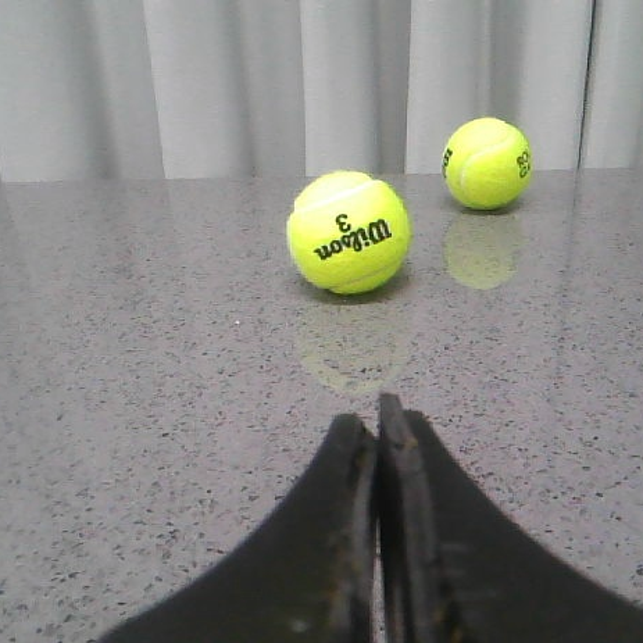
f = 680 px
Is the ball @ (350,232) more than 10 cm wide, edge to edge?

nope

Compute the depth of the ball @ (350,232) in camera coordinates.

36.6 cm

